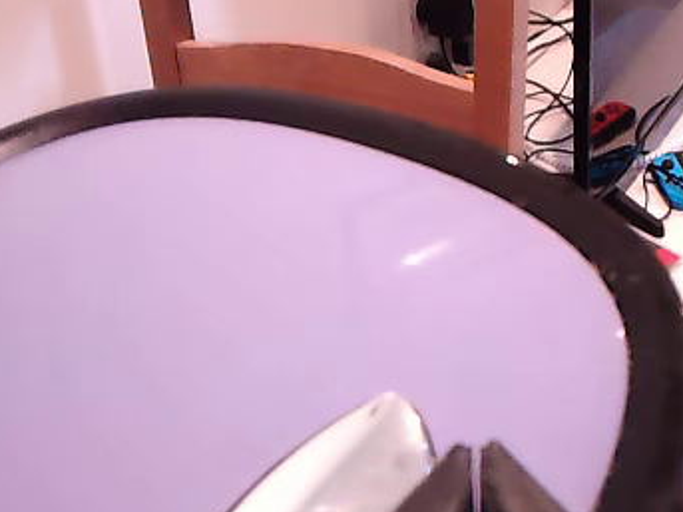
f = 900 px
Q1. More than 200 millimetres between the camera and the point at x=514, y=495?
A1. no

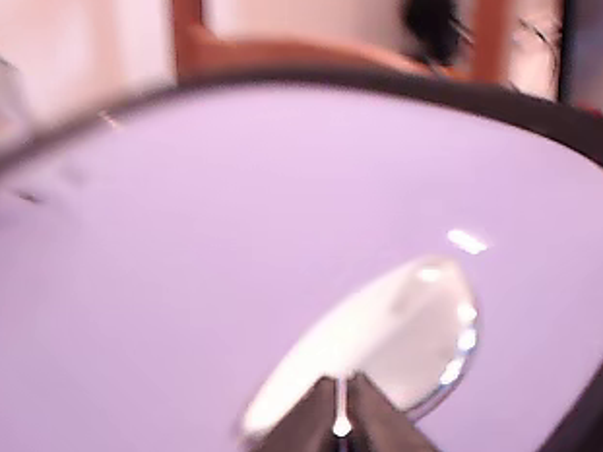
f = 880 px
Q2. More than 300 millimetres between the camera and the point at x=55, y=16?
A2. yes

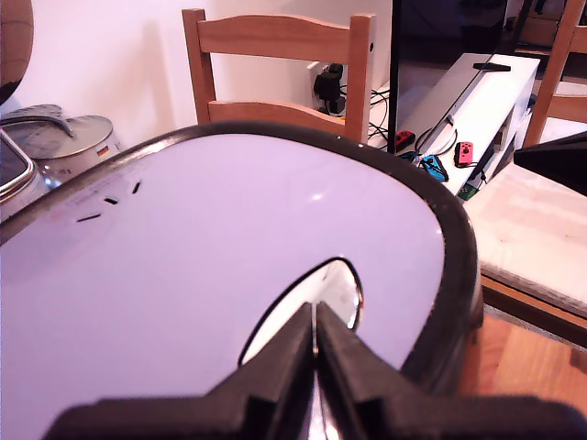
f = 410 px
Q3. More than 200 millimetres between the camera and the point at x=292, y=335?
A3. no

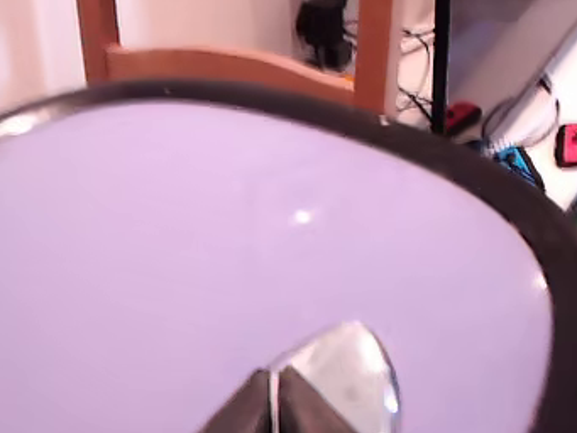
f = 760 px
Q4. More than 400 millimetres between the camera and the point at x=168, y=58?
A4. yes

